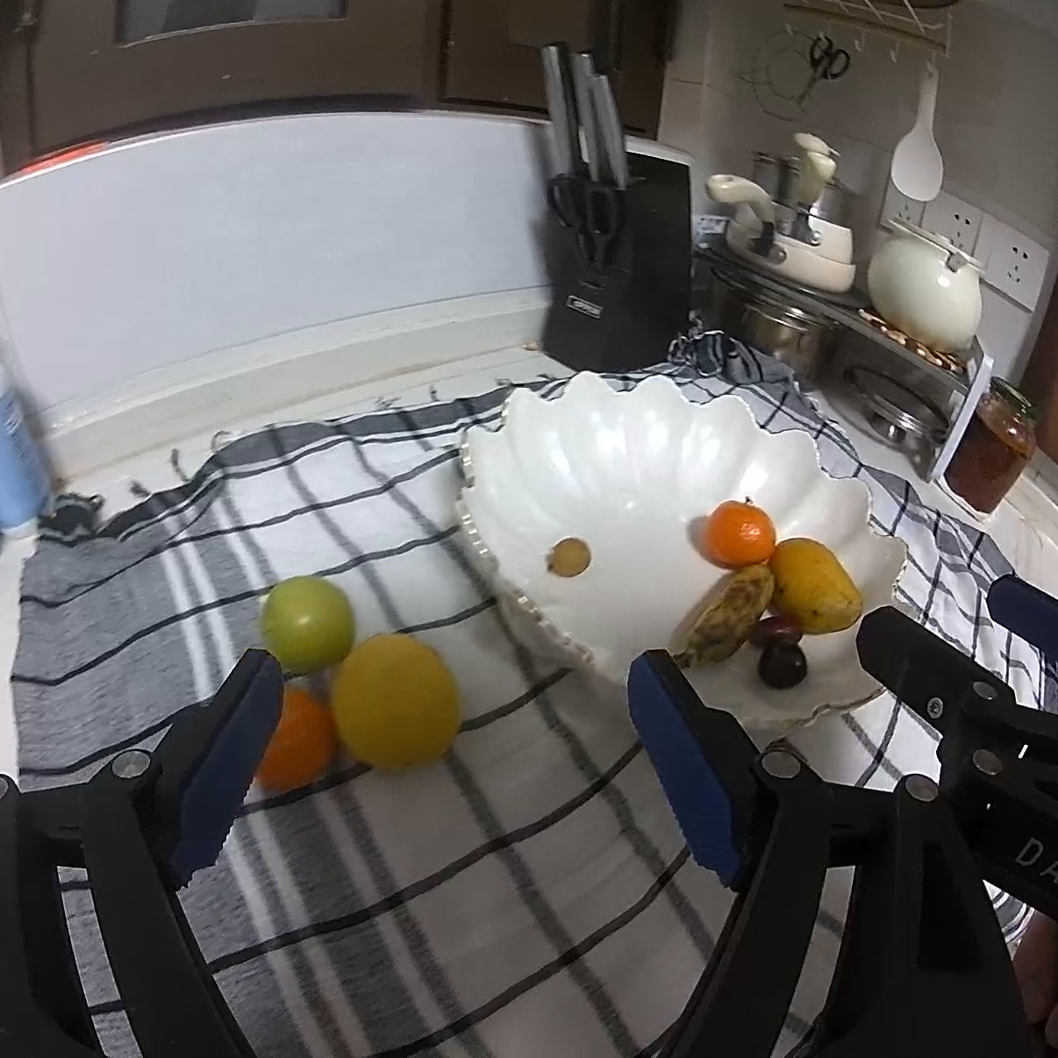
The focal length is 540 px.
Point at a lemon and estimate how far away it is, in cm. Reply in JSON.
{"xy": [396, 704], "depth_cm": 20.4}
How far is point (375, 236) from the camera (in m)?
0.425
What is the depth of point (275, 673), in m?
0.107
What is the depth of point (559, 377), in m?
0.524
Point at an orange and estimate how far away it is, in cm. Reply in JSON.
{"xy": [297, 754], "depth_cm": 20.2}
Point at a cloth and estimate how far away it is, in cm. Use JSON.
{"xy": [507, 897], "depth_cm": 18.2}
